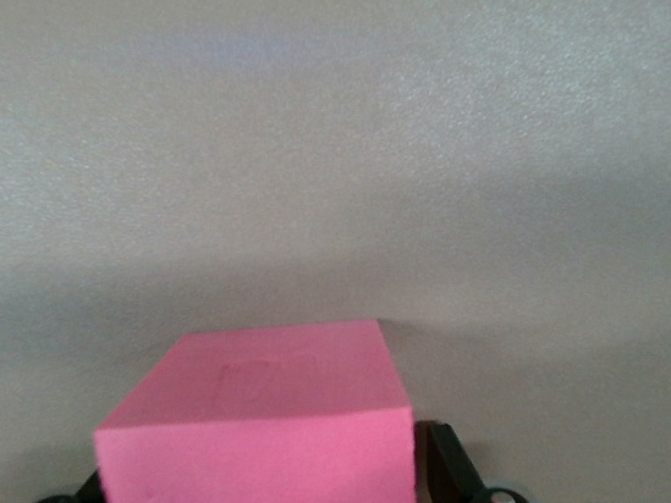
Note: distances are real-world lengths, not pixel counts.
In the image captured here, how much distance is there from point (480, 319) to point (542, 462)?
0.05 m

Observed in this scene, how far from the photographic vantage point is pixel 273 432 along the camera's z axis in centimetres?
9.1

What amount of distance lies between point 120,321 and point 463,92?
124 mm

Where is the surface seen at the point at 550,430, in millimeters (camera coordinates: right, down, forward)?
(67, 56, 148)

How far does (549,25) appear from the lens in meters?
0.14

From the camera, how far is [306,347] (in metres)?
0.13

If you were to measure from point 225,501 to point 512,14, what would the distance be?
0.471 ft

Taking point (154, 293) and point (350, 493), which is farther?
point (154, 293)

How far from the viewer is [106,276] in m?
0.14

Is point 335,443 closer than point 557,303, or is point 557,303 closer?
point 335,443

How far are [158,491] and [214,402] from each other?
0.02 meters

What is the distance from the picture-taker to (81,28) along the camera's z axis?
0.442 feet

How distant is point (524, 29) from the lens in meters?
0.14

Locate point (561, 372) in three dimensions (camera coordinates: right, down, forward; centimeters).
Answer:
(7.0, 3.8, 14.6)

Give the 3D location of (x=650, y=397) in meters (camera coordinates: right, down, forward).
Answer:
(0.098, 0.045, 0.147)

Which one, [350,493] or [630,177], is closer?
[350,493]

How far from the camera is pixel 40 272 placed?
0.466 feet

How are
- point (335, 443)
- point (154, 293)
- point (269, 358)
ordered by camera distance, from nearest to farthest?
point (335, 443), point (269, 358), point (154, 293)

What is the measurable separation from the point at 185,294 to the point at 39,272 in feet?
0.15

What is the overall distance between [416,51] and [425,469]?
12.7 cm

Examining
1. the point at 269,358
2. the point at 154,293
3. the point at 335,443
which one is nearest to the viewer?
the point at 335,443

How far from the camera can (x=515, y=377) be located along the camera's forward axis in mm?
146

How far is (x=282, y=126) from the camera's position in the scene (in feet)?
0.45
